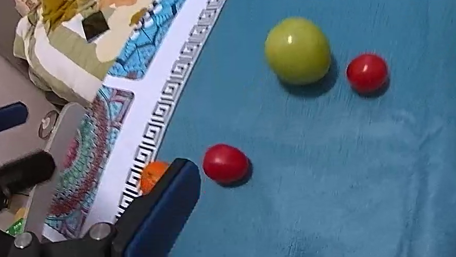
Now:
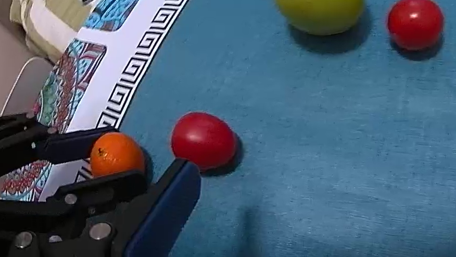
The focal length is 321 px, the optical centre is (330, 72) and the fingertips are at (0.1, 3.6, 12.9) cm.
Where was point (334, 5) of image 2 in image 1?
[309, 65]
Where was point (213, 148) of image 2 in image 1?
[232, 168]
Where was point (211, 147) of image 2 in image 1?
[230, 168]
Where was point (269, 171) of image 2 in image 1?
[269, 182]
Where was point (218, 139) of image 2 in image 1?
[235, 161]
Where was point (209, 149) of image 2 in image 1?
[229, 169]
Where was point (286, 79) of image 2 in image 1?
[278, 116]
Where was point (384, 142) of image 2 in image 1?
[347, 157]
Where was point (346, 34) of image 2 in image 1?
[319, 82]
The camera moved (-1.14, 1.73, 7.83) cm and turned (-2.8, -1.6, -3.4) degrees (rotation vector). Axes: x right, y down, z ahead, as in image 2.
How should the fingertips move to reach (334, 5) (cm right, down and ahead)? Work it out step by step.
Match in image 1: (309, 65)
Lens distortion: small
With the camera's turn undone = (309, 65) rotated by (2.8, 1.6, 3.4) degrees = (319, 48)
Parallax in y = 48 − 5 = 43 px
Pixels from centre = 48 − 72 = -24 px
Depth = (focal length × move down − pixels from centre × move ahead) / parallax = (321 × 1.73 − (-24) × 7.83) / 43 = (555.33 − (-187.92)) / 43 = 743.25 / 43 = 17.3 cm
Right of the camera = (x − centre x) × depth / focal length = (334 − 330) × 17.3 / 321 = 0.2 cm
Down from the camera = (y − centre y) × depth / focal length = (5 − 72) × 17.3 / 321 = -3.6 cm
Offset = (right, down, depth) − fingertips = (0.2, -3.6, 17.3) − (0.1, 3.6, 12.9) = (0.1, -7.2, 4.4) cm
Is that point where the fingertips would close? no
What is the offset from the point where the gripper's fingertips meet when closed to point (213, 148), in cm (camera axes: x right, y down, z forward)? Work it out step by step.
Match in image 1: (232, 168)
Lens distortion: too large to triangulate
Estimated depth ≈ 14.7 cm
Right of the camera ≈ -5.7 cm
Down from the camera ≈ 3.7 cm
Offset = (right, down, depth) − fingertips = (-5.7, 3.7, 14.7) − (0.1, 3.6, 12.9) = (-5.8, 0.1, 1.8) cm
Is that point where the fingertips would close? no
